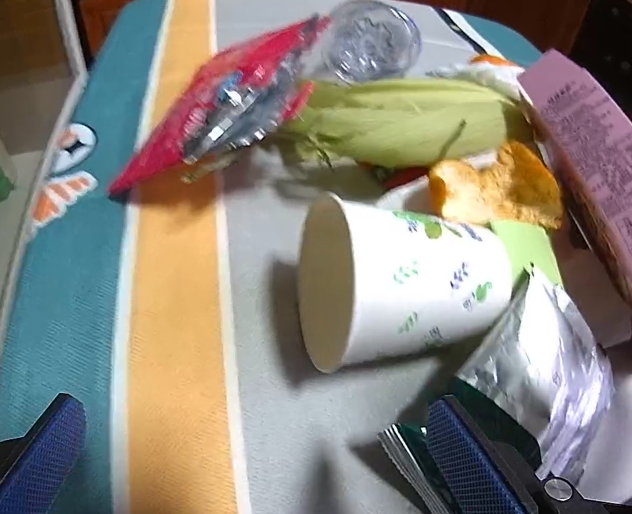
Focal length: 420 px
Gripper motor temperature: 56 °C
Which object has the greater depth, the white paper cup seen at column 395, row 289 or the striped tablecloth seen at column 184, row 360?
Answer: striped tablecloth
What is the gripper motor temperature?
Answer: The gripper motor temperature is 56 °C.
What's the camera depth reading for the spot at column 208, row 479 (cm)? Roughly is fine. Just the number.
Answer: 15
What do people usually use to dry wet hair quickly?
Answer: A hair dryer.
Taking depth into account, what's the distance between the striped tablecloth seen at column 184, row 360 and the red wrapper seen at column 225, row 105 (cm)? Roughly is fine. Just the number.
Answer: 12
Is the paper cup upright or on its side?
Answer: On its side.
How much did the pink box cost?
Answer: Can't tell from the photo.
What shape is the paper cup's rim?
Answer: The cup's rim is round.
